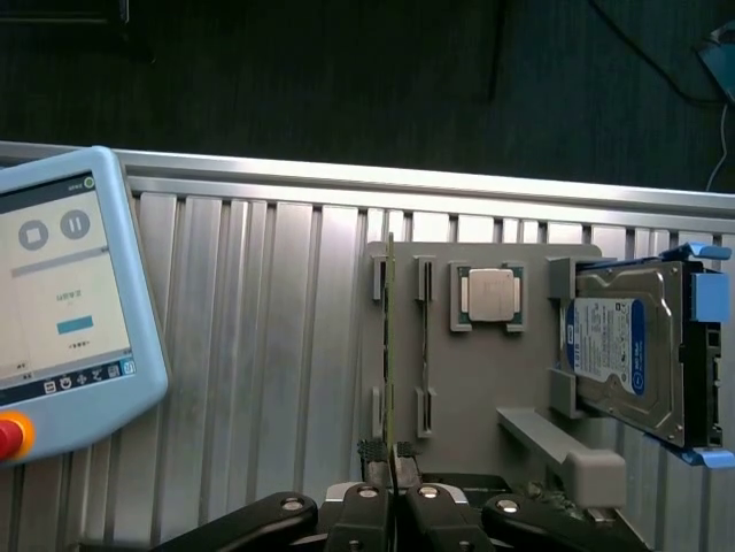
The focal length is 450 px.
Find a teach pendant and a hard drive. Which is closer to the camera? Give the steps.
Teach pendant: pixel (57, 299), depth ≈ 35.4 cm
Hard drive: pixel (626, 351), depth ≈ 28.6 cm
Compare the depths: 28.6 < 35.4
Closer: hard drive
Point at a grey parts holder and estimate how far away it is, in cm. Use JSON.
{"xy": [482, 392], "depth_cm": 38.2}
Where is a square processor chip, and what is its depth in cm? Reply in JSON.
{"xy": [493, 297], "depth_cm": 37.2}
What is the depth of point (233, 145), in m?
1.213
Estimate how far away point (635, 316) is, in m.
0.277
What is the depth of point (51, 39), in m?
1.218
